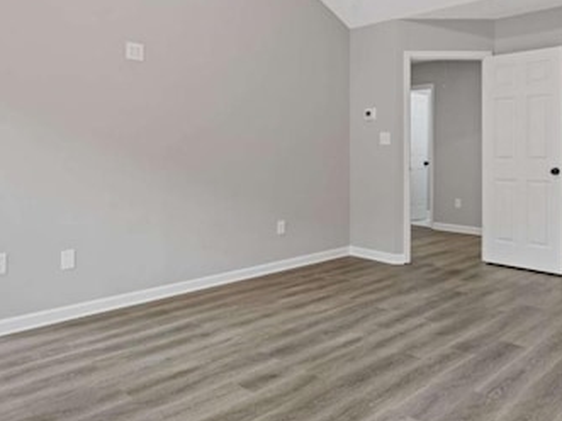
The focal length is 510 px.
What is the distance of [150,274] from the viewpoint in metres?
3.99

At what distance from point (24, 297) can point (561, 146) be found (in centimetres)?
424

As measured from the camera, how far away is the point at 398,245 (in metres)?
4.97

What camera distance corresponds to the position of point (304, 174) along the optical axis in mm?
4951

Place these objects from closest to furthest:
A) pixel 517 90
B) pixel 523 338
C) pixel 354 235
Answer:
pixel 523 338, pixel 517 90, pixel 354 235

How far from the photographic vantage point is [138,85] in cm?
376

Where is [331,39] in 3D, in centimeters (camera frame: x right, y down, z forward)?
(53, -175, 503)

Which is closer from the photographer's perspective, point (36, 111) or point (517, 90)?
point (36, 111)

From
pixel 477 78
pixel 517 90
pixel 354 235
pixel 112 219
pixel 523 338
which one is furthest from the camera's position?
pixel 477 78

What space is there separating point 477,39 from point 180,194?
10.3 feet

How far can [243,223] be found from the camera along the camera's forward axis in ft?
14.9

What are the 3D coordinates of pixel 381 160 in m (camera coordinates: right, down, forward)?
(1.02, -0.51, 5.03)

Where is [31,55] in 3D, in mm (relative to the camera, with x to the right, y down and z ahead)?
(-1549, -988, 3302)

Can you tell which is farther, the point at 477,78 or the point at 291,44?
the point at 477,78

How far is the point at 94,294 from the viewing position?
374 centimetres

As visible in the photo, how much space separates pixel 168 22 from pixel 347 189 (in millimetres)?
2460

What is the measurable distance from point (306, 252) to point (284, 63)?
182cm

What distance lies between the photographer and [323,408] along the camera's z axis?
2.33 m

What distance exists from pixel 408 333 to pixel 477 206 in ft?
13.4

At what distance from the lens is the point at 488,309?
354 cm

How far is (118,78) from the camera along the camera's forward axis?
3.66m

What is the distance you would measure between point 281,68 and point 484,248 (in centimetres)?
264
